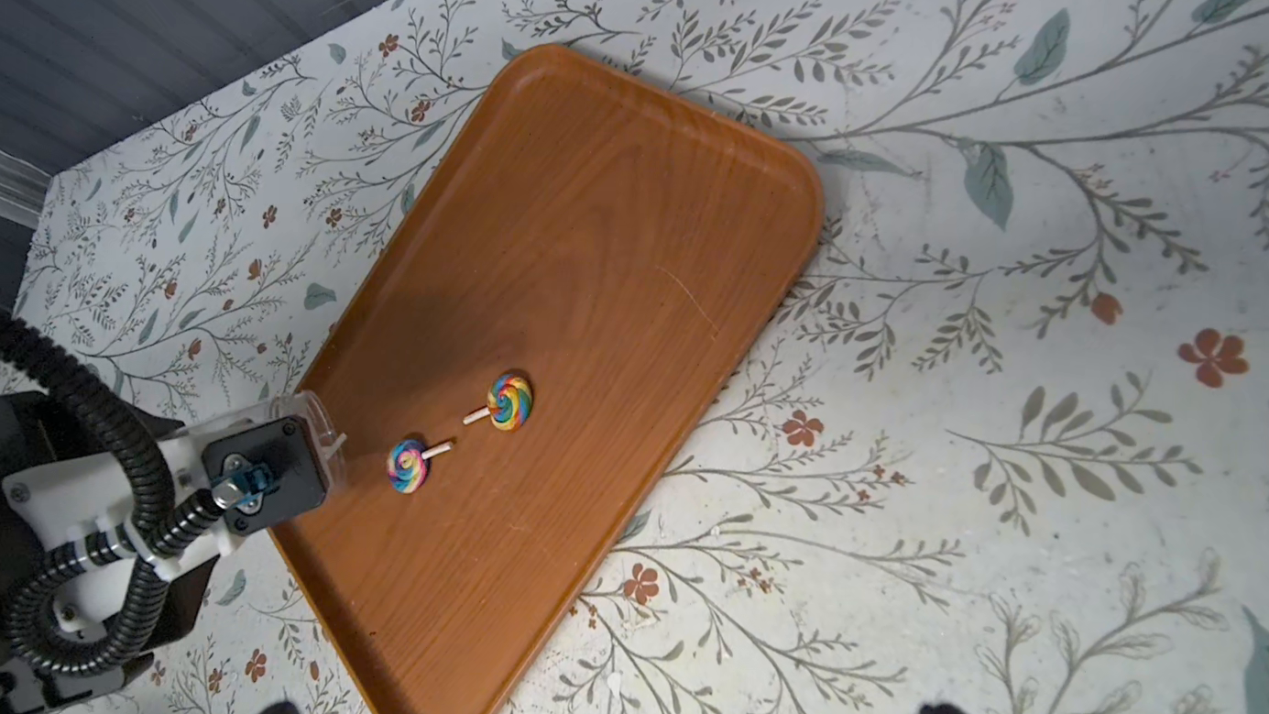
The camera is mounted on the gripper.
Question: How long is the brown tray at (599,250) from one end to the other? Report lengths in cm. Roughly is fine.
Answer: 31 cm or so.

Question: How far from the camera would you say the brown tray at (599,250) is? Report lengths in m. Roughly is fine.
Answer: About 0.31 m.

